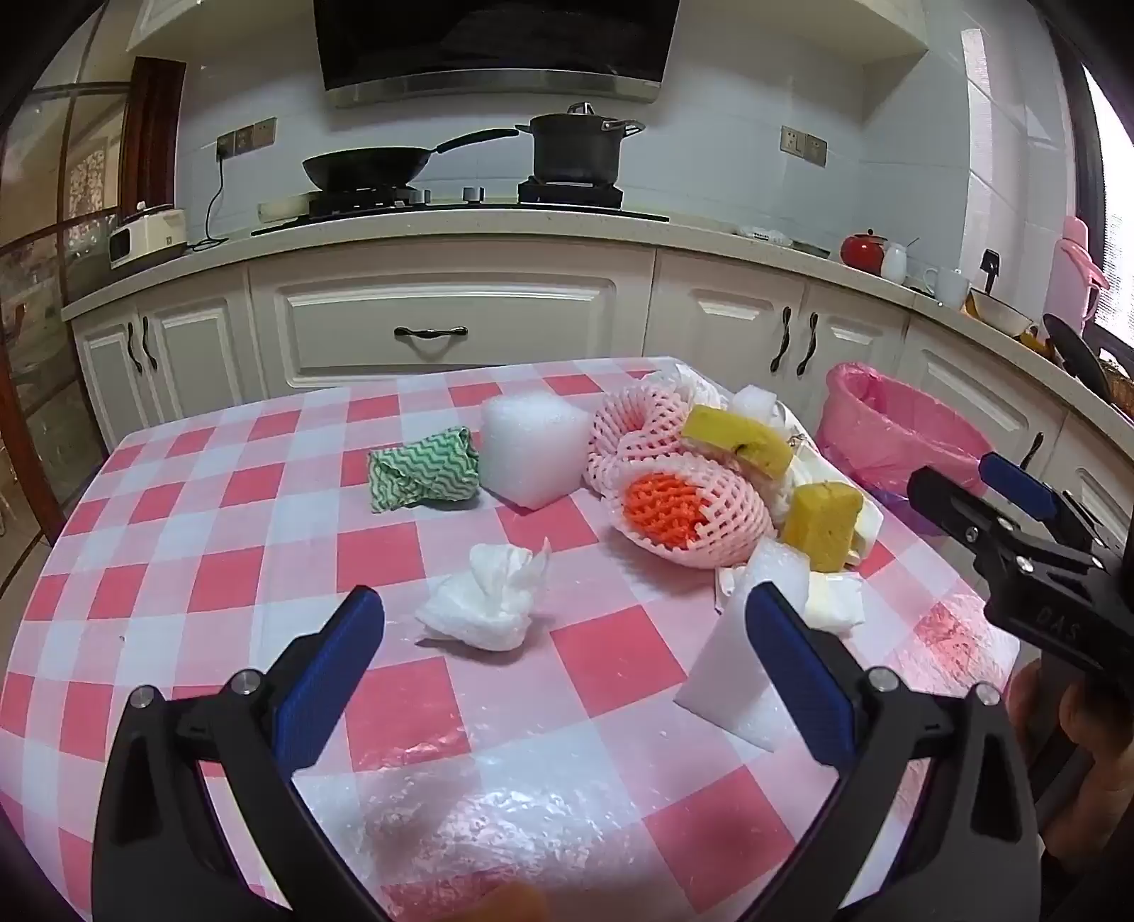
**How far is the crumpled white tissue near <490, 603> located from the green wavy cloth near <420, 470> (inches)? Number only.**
5.0

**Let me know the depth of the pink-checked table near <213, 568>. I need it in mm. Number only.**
225

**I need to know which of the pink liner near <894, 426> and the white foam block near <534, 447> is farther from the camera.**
pink liner

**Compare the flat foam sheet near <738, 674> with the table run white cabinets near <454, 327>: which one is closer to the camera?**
flat foam sheet

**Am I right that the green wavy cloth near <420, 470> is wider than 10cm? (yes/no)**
No.

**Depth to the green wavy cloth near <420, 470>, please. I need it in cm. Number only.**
28.9

